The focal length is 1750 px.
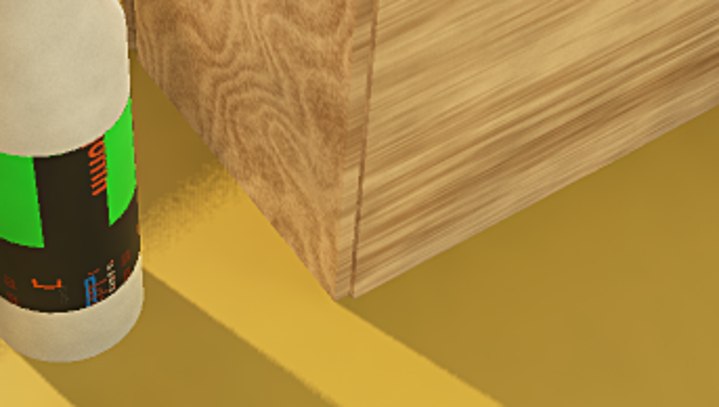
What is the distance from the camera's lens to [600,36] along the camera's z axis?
0.832m

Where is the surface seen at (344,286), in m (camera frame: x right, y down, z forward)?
(-0.007, 0.040, 0.857)

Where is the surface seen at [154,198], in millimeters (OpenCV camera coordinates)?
(-105, -3, 897)

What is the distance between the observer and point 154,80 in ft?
3.111

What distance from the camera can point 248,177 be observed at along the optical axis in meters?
0.889

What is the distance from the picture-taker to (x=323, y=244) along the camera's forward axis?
842mm

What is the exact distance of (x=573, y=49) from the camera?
824mm

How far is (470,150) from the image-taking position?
83.2cm

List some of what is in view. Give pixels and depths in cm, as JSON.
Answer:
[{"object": "bottle", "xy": [40, 101], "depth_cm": 69.0}]

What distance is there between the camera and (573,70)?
2.750 ft

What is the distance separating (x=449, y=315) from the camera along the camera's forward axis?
0.861m
